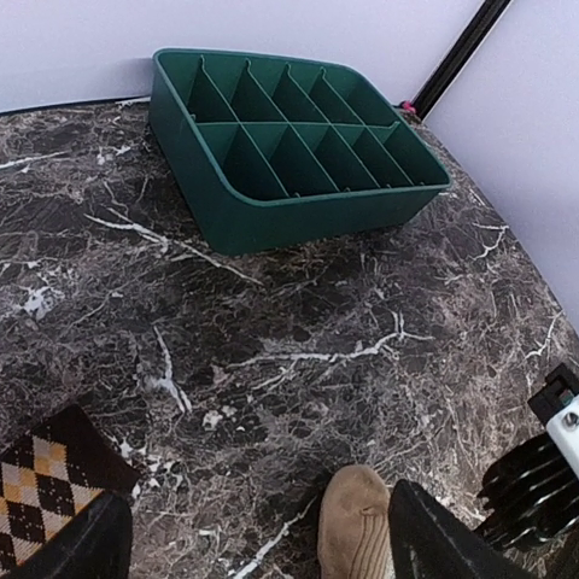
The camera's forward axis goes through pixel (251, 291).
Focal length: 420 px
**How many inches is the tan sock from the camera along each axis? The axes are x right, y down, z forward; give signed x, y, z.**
(2.9, 7.0, 10.2)

